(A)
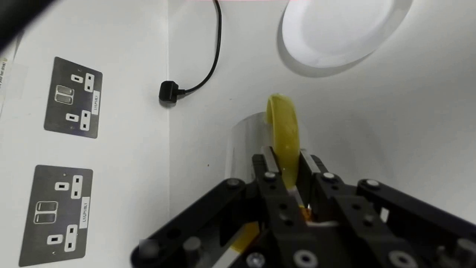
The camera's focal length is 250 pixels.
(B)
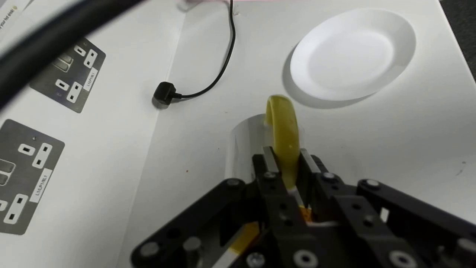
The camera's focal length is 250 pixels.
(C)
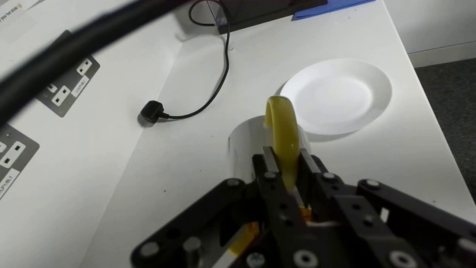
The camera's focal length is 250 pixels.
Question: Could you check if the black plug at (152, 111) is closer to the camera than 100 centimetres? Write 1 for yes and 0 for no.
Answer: 1

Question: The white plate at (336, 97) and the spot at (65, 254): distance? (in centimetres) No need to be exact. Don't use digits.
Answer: Fifty-four centimetres.

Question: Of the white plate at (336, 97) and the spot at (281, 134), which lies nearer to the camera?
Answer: The spot at (281, 134).

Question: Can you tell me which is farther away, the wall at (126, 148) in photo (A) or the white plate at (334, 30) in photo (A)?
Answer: The wall.

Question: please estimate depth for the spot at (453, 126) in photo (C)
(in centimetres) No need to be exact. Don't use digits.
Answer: One hundred twenty-six centimetres.

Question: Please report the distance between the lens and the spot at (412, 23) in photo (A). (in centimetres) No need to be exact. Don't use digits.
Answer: Thirty-three centimetres.

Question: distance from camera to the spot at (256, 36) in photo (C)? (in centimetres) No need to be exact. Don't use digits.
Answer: Seventy-one centimetres.

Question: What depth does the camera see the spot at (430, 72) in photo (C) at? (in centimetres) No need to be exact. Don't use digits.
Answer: One hundred fifty-one centimetres.

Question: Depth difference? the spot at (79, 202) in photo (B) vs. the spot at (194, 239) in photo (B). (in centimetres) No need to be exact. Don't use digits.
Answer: Thirty-five centimetres.

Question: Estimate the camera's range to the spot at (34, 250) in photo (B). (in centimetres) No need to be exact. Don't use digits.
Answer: Thirty-seven centimetres.

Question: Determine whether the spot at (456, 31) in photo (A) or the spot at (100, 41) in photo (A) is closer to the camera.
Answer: The spot at (456, 31) in photo (A).

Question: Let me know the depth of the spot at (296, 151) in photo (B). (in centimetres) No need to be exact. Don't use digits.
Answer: Fifteen centimetres.

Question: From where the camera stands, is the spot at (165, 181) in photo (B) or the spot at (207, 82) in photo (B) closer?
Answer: The spot at (165, 181) in photo (B).

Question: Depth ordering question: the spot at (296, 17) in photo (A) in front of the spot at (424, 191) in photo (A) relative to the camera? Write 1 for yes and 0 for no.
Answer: 0

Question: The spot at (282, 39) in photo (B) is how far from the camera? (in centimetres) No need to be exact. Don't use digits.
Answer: Fifty-three centimetres.

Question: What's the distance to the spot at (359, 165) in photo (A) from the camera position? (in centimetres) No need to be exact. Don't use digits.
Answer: Thirty-three centimetres.

